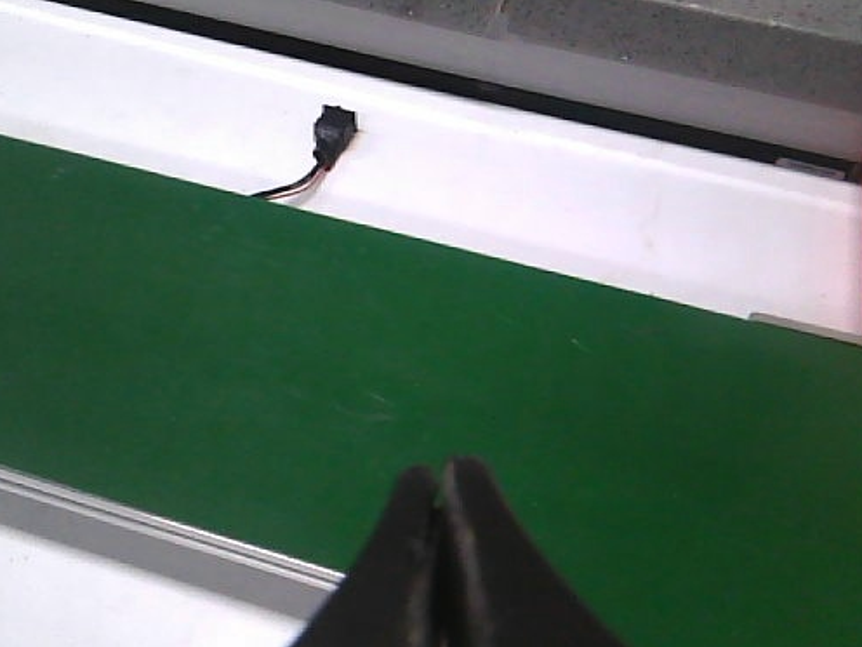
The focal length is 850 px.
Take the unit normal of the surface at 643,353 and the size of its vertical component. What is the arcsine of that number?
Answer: 89 degrees.
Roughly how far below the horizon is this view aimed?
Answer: 55 degrees.
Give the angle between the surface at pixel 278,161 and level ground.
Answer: 0 degrees.
